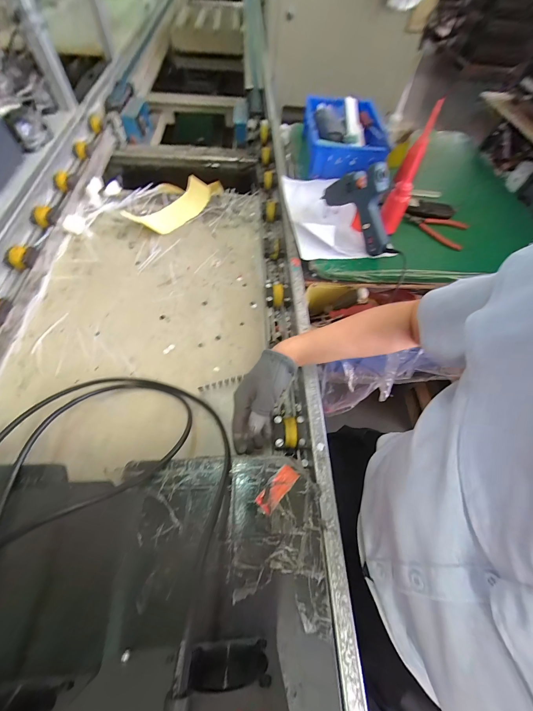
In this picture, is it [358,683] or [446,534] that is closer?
[446,534]

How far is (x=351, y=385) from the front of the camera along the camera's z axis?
84.9 centimetres

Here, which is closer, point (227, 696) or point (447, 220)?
point (227, 696)

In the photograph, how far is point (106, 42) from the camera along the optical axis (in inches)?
44.99

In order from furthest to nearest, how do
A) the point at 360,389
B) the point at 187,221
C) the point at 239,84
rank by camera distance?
1. the point at 239,84
2. the point at 360,389
3. the point at 187,221

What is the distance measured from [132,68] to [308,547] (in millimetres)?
1701

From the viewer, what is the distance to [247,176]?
1.054 m

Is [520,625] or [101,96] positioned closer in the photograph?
[520,625]

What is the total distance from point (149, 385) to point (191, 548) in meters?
0.281

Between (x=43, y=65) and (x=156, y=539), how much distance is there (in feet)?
4.138

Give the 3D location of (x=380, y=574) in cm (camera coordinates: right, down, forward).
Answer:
(12.8, 24.4, 29.8)

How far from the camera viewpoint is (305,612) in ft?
0.962

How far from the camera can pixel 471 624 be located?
178mm

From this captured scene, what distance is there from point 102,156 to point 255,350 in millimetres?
1020

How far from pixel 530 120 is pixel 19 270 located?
1.353 meters

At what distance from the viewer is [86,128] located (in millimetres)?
907

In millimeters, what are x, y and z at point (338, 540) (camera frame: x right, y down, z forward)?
(90, 230, 332)

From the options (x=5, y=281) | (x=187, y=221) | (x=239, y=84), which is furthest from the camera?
(x=239, y=84)

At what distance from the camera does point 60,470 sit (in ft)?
1.182

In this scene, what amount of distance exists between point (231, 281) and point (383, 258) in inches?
13.45

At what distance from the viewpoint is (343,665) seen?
27.9 centimetres

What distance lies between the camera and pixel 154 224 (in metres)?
0.683

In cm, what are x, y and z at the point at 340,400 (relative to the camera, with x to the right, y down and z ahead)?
(24.4, 14.9, 88.9)
